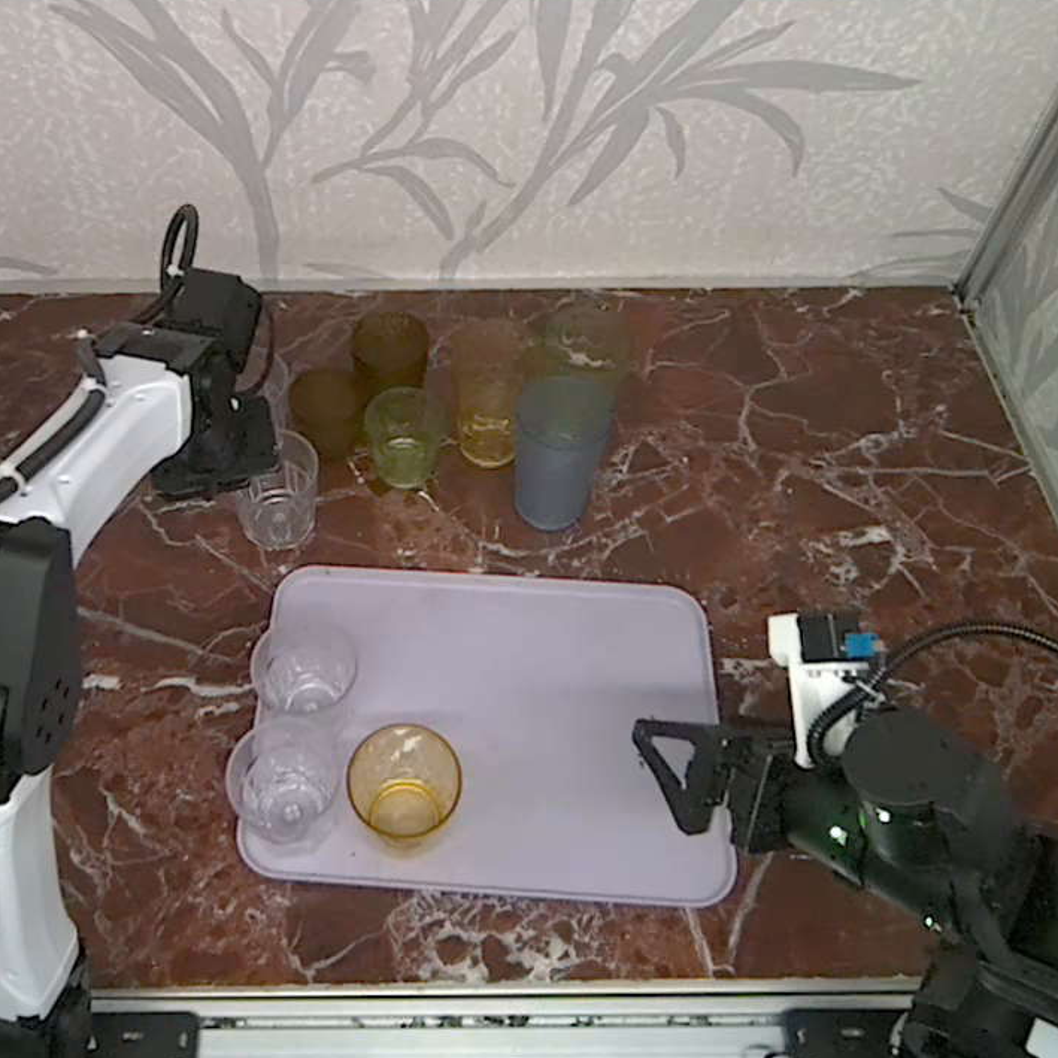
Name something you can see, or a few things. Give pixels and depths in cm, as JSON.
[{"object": "green short glass", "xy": [406, 424], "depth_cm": 107.2}, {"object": "yellow short glass", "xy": [406, 779], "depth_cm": 86.9}, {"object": "lilac plastic tray", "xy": [534, 682], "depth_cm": 96.7}, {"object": "tall green glass", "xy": [587, 324], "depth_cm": 127.0}, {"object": "tall yellow glass", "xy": [482, 361], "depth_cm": 104.8}, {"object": "tall blue frosted glass", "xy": [566, 417], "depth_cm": 103.5}]
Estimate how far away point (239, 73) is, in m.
1.075
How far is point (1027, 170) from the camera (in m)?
1.145
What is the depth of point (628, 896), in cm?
82.5
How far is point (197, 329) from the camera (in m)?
0.784
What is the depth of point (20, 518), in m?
0.540
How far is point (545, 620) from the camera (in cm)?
99.2
